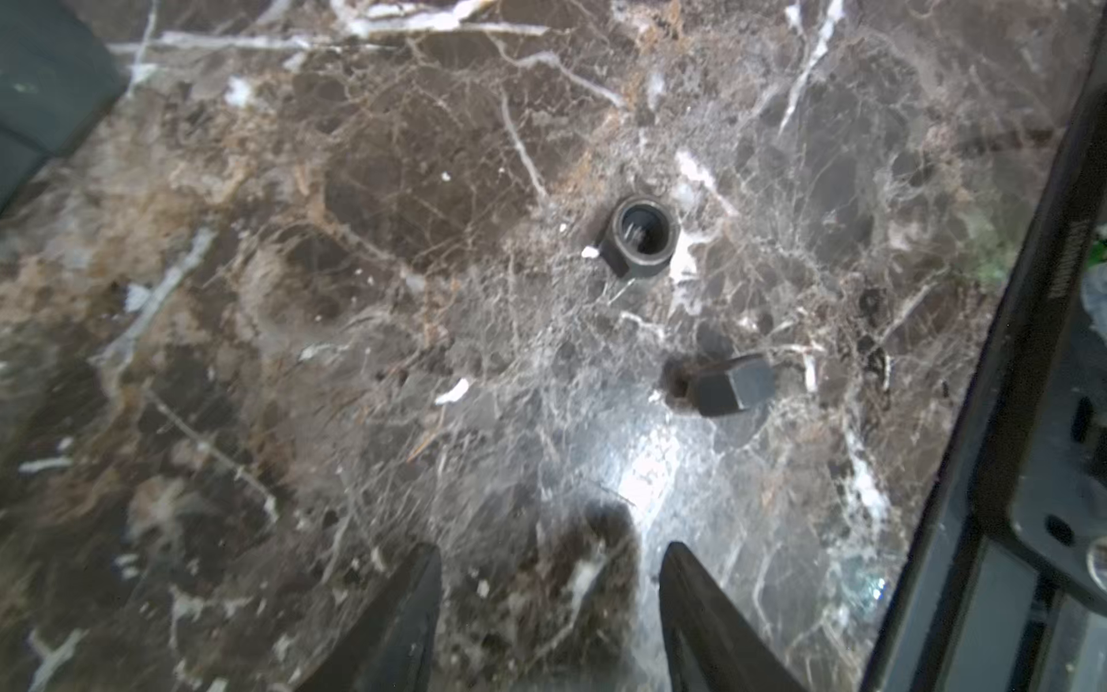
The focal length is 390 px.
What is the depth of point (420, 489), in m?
0.105
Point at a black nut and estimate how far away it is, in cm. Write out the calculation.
Location: (624, 255)
Edge pixels: (623, 277), (657, 200)
Span in the image = sqrt((657 - 623)**2 + (277 - 200)**2) = 84 px
Real span ~ 2.4 cm
Depth = focal length * real span / span in the image = 390 * 2.4 / 84 = 11.1 cm
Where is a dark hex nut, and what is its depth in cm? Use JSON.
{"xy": [728, 387], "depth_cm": 10.2}
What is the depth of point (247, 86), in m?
0.115
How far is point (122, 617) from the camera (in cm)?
9.2
